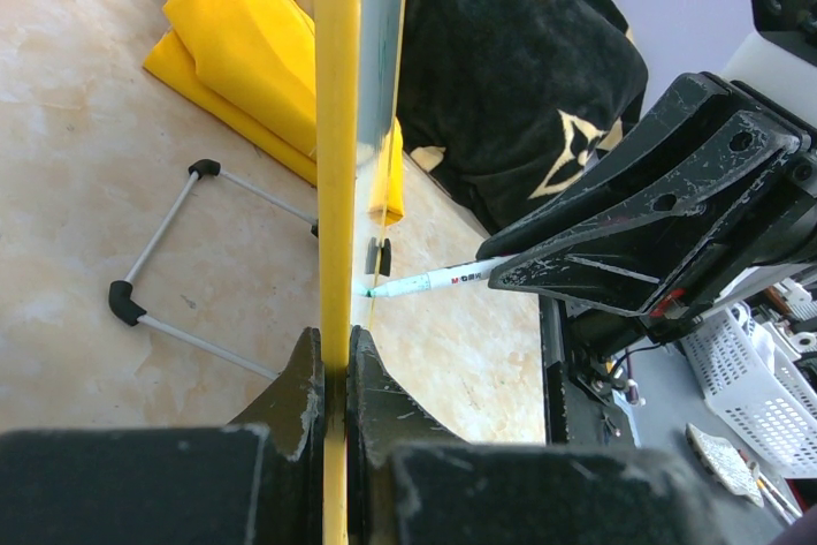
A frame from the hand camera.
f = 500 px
**Question:** The distance from the gripper fingertips to the white marker is what? Report lengths in inches. Just the number.
**Answer:** 4

